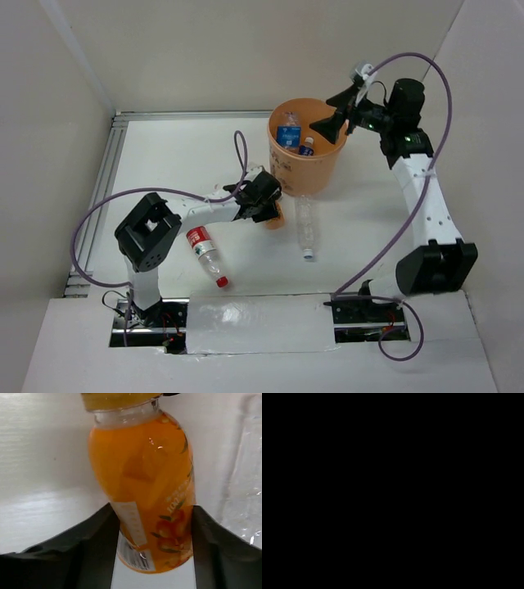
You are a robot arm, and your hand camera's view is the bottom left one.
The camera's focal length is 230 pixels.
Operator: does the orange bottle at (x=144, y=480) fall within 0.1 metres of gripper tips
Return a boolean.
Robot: True
